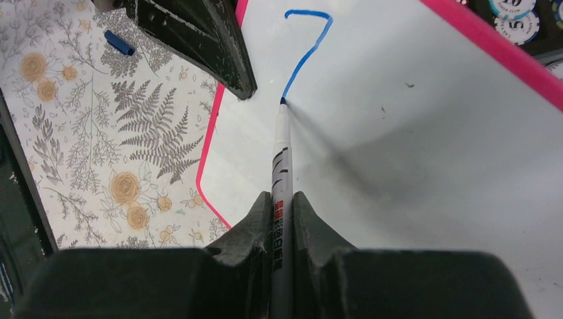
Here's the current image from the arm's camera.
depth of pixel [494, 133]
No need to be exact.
Pixel [494, 133] appears at a camera distance of 11 cm.
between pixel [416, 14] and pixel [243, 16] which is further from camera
Looking at pixel [416, 14] and pixel [243, 16], the one further back is pixel [243, 16].
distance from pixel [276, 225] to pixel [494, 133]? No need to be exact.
Measured in 3D, the distance from pixel [276, 225] to pixel [494, 133] is 9 cm.
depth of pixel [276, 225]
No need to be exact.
The depth of pixel [276, 225] is 12 cm.
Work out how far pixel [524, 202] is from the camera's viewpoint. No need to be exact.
Pixel [524, 202] sits 12 cm from the camera.
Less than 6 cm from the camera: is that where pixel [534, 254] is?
no
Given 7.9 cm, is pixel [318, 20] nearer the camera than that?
no
